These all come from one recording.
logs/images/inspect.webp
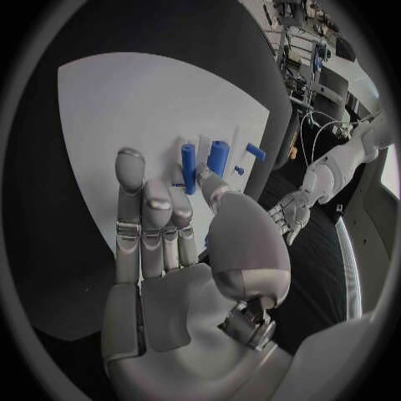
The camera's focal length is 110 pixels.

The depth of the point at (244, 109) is 164 millimeters.
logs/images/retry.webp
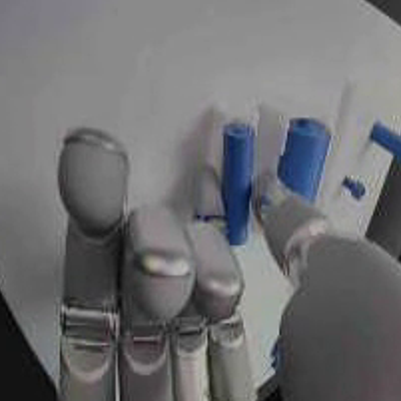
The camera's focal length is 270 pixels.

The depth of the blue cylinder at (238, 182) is 133 millimeters.
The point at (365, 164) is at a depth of 241 millimeters.
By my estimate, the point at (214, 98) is 129 millimeters from the camera.
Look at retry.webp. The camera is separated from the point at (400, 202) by 387 millimeters.
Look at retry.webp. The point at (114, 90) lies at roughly 105 millimeters from the camera.
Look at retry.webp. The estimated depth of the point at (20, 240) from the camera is 105 millimeters.
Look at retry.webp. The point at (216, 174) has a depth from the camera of 148 millimeters.
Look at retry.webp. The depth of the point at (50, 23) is 82 millimeters.
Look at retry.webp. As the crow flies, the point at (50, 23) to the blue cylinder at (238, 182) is 98 millimeters.
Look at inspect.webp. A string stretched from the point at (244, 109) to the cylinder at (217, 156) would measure 105 millimeters.
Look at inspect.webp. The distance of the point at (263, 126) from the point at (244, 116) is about 122 millimeters.
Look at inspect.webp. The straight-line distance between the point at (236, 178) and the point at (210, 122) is 170 millimeters.
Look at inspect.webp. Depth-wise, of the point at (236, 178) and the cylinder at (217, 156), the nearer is the cylinder at (217, 156).
